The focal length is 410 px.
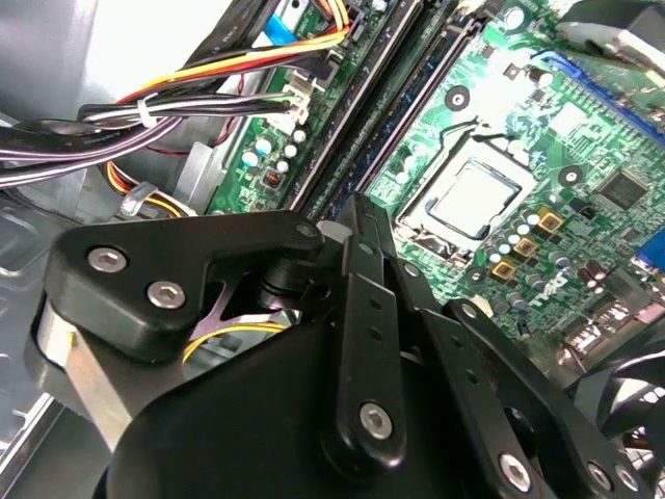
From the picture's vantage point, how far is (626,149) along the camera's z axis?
0.205 meters

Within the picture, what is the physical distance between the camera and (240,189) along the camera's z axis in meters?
0.223

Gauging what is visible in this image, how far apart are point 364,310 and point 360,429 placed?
0.032 meters

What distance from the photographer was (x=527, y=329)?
0.264 m

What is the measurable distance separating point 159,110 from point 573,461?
0.513 ft

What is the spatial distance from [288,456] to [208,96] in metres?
0.129

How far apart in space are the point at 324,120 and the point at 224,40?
0.071 meters

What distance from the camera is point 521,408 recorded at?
0.101m

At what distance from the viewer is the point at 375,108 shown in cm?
19.1

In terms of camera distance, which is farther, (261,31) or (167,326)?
(261,31)

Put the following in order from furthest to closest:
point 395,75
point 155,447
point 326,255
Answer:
point 395,75
point 326,255
point 155,447

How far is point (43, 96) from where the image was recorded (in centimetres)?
21.6

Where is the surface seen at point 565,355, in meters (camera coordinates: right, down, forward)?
(0.154, 0.072, 0.268)

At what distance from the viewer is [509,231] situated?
22.9cm

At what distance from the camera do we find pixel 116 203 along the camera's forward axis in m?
0.211

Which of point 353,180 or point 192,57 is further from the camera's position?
point 353,180

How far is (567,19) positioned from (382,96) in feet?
0.249

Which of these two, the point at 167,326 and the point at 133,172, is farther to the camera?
the point at 133,172

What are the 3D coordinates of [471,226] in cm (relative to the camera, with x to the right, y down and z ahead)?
(7.6, -1.1, 22.4)

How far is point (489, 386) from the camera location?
86 mm

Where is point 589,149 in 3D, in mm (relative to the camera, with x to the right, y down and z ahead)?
(130, -49, 205)

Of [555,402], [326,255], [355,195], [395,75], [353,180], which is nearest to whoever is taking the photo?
[555,402]

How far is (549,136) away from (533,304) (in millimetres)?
109
